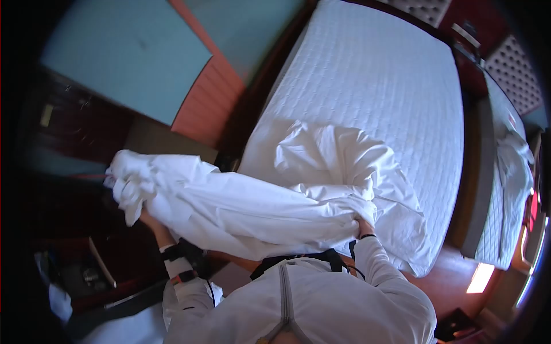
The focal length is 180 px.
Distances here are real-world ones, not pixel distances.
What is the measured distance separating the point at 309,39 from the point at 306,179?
3.031 feet

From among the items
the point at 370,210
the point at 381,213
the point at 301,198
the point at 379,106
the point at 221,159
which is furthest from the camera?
the point at 221,159

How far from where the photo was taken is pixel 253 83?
3.976 feet

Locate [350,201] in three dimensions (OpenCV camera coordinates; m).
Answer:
(0.261, 0.116, 0.650)

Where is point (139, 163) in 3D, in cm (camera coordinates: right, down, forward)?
(-33.1, -1.8, 30.3)

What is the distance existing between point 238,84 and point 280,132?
1.355 ft

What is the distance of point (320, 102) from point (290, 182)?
1.485 feet

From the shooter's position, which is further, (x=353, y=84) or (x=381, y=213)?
(x=353, y=84)

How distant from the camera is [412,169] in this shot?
76.8cm

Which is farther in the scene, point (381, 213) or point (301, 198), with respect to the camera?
point (381, 213)

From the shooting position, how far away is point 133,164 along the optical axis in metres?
0.289

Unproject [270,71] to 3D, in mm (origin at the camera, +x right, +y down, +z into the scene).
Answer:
(-112, -813, 1263)

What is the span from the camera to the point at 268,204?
543 mm

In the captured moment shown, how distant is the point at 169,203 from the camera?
309mm

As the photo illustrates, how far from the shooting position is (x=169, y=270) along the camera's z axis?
323mm

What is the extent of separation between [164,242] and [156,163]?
208 millimetres

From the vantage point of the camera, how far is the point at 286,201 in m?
0.565

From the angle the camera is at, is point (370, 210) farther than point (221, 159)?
No

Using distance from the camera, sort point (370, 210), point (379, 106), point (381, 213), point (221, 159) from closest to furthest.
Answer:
point (370, 210) → point (381, 213) → point (379, 106) → point (221, 159)

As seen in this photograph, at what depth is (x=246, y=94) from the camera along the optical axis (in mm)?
1172

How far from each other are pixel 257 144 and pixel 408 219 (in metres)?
0.867

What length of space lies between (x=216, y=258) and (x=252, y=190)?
44.55 inches

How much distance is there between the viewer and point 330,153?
30.97 inches
